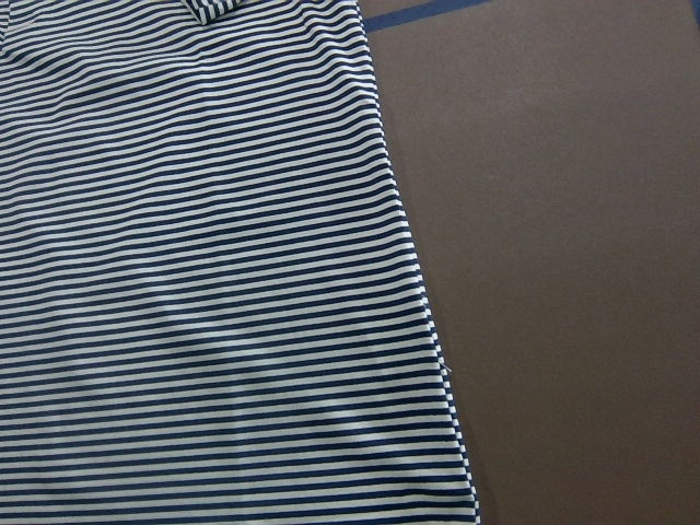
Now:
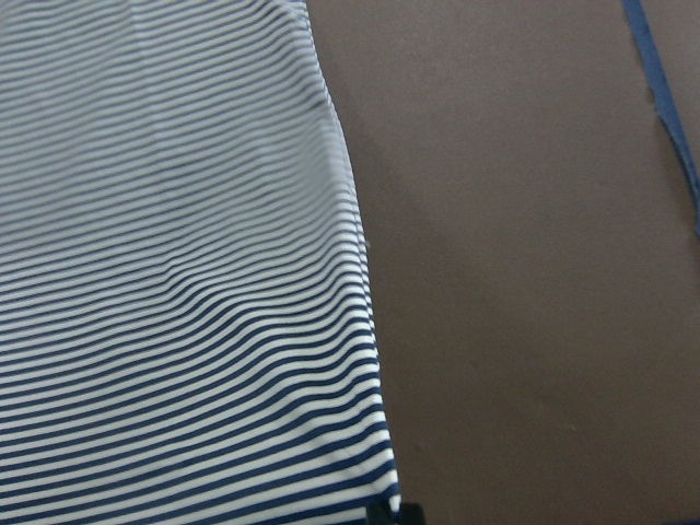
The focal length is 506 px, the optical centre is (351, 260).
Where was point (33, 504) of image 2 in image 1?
out of view
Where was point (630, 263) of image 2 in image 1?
out of view
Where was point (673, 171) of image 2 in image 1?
out of view
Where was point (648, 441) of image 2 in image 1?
out of view
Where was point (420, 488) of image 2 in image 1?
out of view
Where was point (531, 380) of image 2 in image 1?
out of view
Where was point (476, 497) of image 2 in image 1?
out of view
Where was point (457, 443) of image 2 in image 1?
out of view
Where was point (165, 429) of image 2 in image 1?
out of view
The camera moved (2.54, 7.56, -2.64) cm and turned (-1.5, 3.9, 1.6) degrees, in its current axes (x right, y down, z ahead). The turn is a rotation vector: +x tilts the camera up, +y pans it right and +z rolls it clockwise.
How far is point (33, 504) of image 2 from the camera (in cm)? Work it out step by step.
Same point in image 1: out of view, so can't triangulate
Depth ~ 23.6 cm
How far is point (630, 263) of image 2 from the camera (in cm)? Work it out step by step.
Same point in image 1: out of view, so can't triangulate
Depth ~ 27.2 cm
